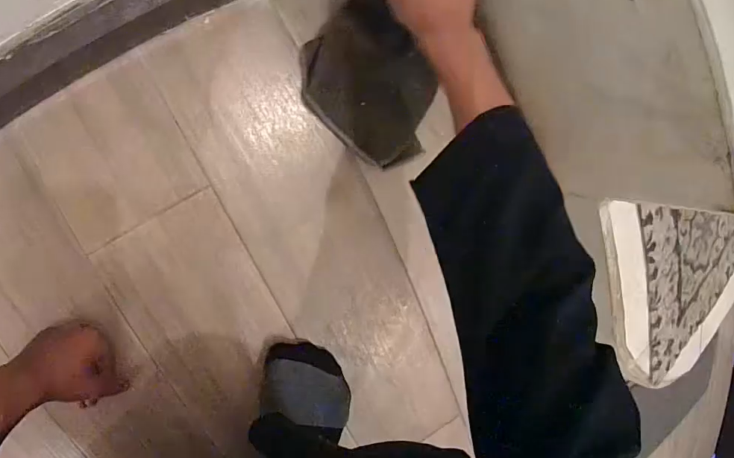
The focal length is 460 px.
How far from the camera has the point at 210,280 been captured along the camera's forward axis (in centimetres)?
45.7

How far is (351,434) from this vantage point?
54.6cm

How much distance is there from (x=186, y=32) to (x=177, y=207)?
181 mm

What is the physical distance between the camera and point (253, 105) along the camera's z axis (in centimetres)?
44.9

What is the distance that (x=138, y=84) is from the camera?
15.60 inches

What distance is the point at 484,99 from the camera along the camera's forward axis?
0.352 meters

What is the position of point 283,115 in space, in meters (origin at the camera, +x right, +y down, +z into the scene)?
(-0.085, -0.118, 0.463)

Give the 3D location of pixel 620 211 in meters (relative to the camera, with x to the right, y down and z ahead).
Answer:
(0.349, -0.021, 0.553)

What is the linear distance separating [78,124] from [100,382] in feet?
0.906

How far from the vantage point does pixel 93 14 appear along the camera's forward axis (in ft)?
1.010

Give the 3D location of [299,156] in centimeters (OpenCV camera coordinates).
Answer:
(-7.0, -7.7, 47.7)

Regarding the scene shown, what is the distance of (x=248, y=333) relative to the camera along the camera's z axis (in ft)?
1.578

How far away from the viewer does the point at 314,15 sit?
459 mm

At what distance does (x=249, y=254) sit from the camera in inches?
18.52
